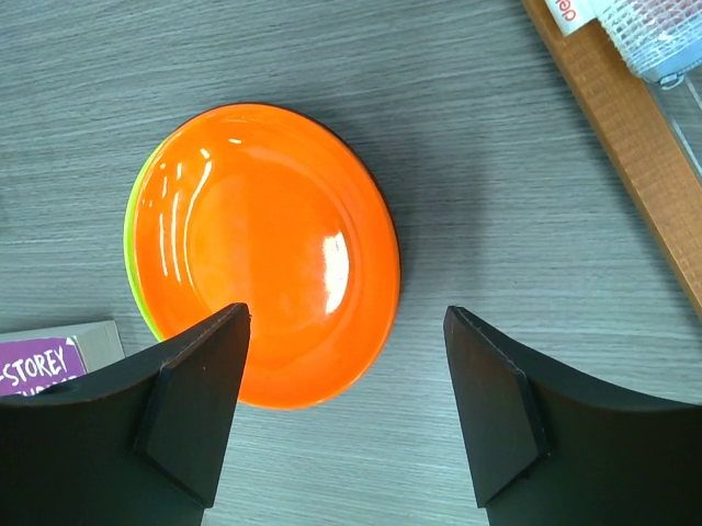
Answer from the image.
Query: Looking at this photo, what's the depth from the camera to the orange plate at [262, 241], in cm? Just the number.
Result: 22.7
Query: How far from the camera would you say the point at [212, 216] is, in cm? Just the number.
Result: 23.1
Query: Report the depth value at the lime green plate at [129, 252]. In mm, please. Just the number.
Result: 234
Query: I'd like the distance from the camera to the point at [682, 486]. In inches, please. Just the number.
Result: 1.8
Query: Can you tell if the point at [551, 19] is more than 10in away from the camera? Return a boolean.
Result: False
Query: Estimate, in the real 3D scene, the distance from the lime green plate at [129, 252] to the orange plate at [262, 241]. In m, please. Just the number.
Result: 0.075
